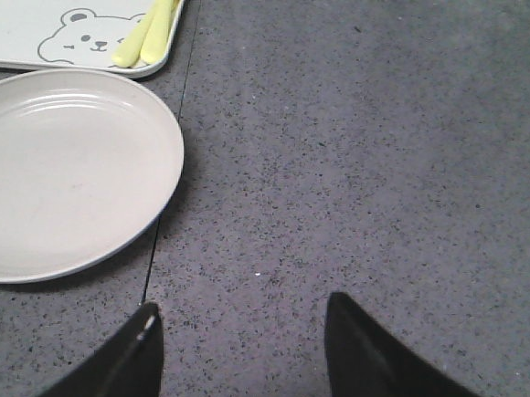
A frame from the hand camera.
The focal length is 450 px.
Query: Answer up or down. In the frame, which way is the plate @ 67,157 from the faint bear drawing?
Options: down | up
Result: down
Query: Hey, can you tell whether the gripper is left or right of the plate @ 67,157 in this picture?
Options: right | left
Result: right
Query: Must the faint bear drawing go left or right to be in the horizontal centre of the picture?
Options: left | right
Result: right
